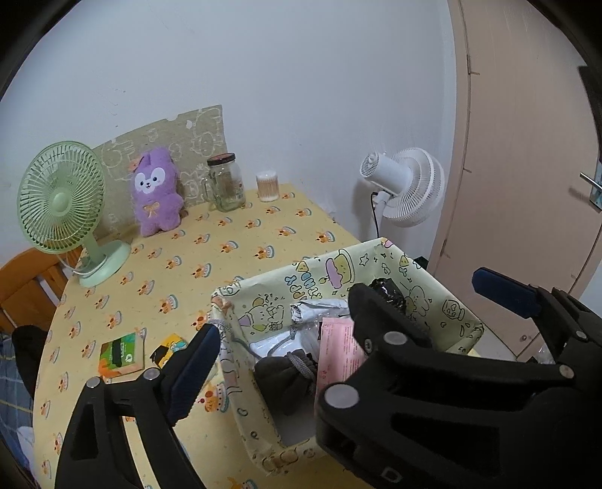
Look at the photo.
**Question:** Order the counter at (226, 241) and point (225, 148) by distance to the camera: which is closest?
**Answer:** The counter at (226, 241).

**Question:** What's the range from the camera to point (302, 289)?
**Answer:** 9 in.

**Question:** How much distance lies between point (302, 289) and the counter at (226, 241), point to point?
**Answer:** 11 in.

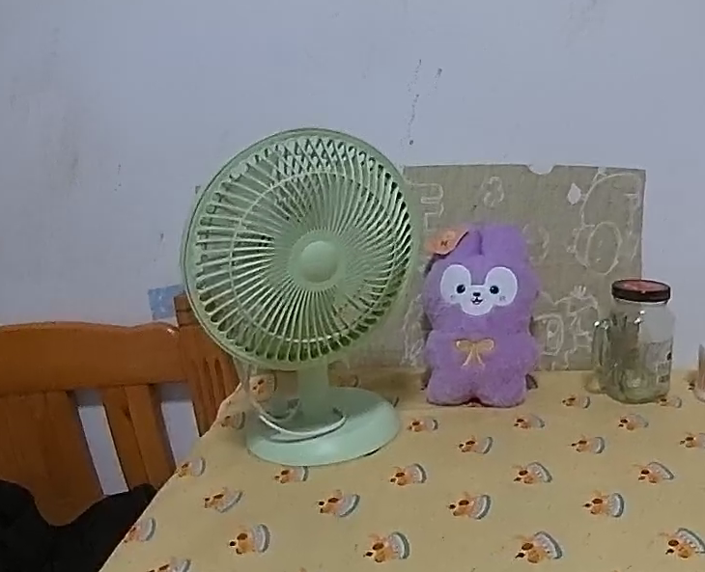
**Question:** Order the purple plush toy at (478, 317) and the green fan at (304, 284) by distance to the camera: which is closest?
**Answer:** The green fan.

**Question:** What's the range from the camera to the table at (565, 476)?
**Answer:** 20 in.

**Question:** How much distance lies between the green fan at (304, 284) and the table at (565, 476), point to point?
**Answer:** 12 in.

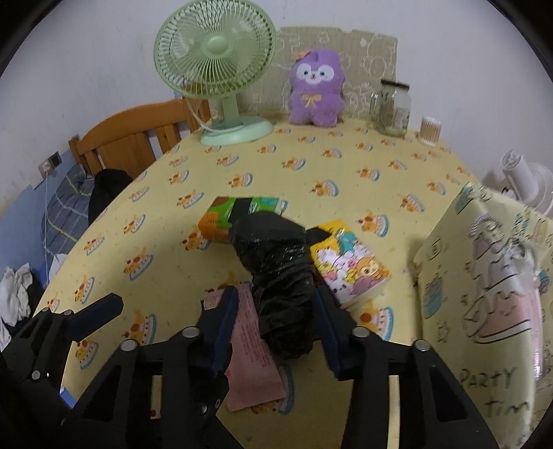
**Question:** Order the crumpled black bag at (276, 262) and point (210, 390) by distance to the camera: which is closest?
**Answer:** Point (210, 390).

**Question:** What's the range from the camera to point (181, 309)?
**Answer:** 6 in.

**Question:** How much distance lies between the crumpled black bag at (276, 262) and point (210, 390), point to point?
**Answer:** 4 in.

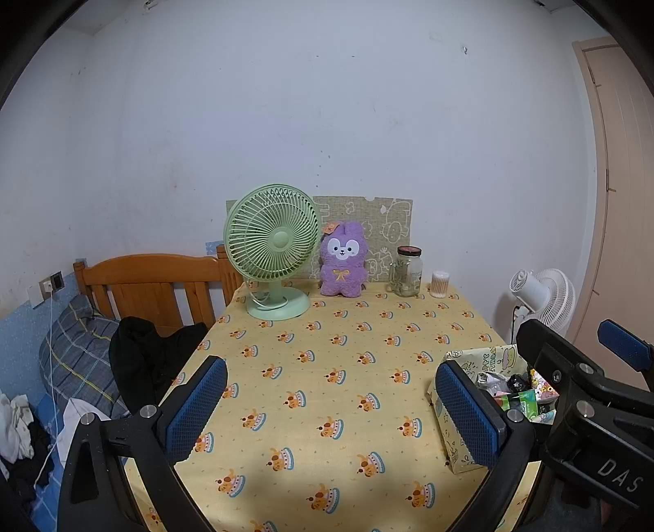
**Question:** Order the purple plush rabbit at (342, 265) and the green desk fan at (273, 254) by distance to the camera: which is closest?
**Answer:** The green desk fan.

**Question:** What's the range from the camera to the printed board at (368, 221)?
**Answer:** 30 in.

**Question:** How much distance lies between the green desk fan at (273, 254) and the cotton-swab tub at (440, 284), point to point?
**Answer:** 20 in.

